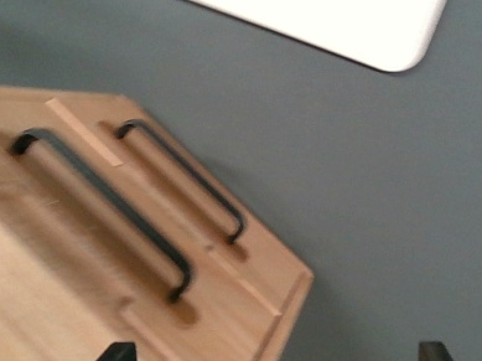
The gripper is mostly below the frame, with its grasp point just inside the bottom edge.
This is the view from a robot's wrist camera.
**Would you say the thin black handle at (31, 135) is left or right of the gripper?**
left

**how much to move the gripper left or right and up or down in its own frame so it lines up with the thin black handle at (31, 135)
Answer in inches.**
left by 7.6 and up by 2.6

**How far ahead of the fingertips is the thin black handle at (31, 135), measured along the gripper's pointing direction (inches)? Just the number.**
8.1

